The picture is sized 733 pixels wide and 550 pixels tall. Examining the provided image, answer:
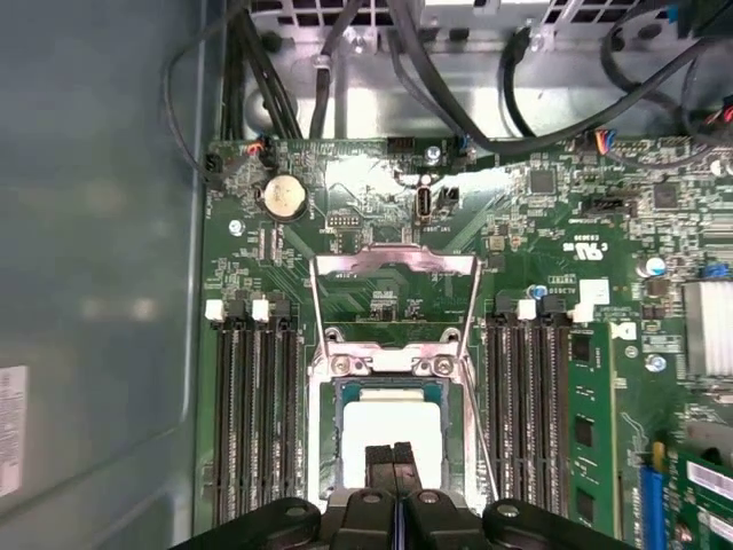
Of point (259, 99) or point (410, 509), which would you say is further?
point (259, 99)

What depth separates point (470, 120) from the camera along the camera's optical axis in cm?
18.7

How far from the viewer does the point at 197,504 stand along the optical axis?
205 millimetres

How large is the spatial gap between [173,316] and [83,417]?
65 millimetres

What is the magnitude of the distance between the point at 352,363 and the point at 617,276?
13.0cm

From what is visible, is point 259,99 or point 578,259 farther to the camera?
point 259,99

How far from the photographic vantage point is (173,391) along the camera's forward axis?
0.193m

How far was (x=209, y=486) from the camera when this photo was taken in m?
0.205

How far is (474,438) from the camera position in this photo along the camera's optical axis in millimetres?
204

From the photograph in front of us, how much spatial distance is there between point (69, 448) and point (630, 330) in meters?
0.223

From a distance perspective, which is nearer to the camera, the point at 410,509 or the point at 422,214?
the point at 410,509

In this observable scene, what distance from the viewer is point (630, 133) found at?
0.751 ft

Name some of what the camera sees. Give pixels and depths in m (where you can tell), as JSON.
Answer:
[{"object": "cover", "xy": [396, 265]}, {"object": "cpu", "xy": [389, 422], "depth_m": 0.199}]

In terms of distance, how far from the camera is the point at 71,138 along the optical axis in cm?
12.8

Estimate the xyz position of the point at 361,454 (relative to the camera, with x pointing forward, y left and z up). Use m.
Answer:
(0.195, 0.001, -0.075)

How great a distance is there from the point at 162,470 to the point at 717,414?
24.2cm

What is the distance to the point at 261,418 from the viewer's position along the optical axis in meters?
0.206

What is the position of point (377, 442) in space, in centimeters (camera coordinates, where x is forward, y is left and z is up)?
(19.3, -0.6, -6.9)
